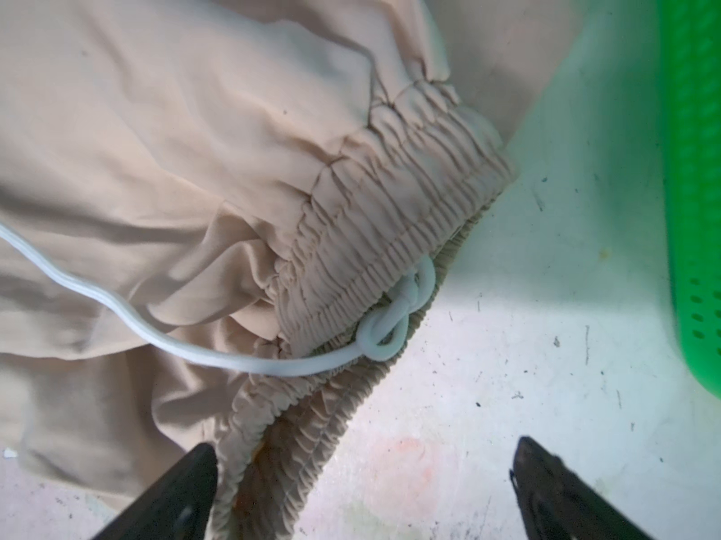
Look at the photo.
The gathered waistband at x=387, y=209 sits 98 millimetres from the camera.
From the viewpoint, point x=96, y=465 is farther than point x=213, y=110 by approximately 37 millimetres.
The depth of point x=13, y=263 is 154 millimetres.
Going straight from point x=213, y=110 to point x=20, y=383 covers 166 millimetres.
In camera coordinates, point x=10, y=465 has a depth of 170 millimetres.
